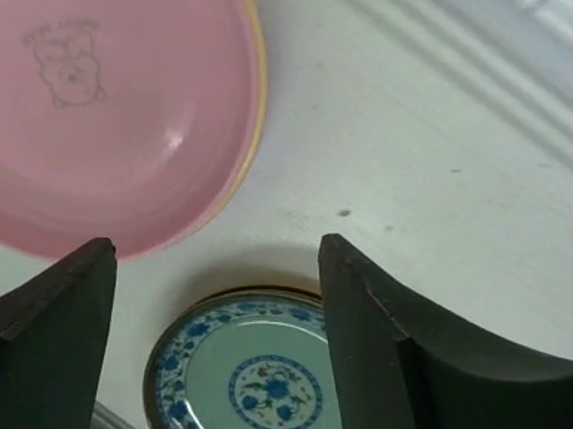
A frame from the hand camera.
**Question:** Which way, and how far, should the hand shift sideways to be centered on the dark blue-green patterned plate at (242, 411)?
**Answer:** 0.3 inches to the right.

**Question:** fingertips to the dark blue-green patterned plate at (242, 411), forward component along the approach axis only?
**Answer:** 1.2 inches.

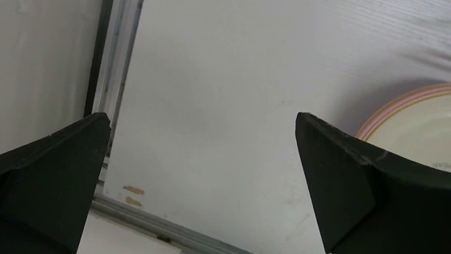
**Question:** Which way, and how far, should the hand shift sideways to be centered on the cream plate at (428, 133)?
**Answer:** 9.5 inches to the right.

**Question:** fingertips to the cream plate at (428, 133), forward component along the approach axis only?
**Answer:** 3.6 inches.

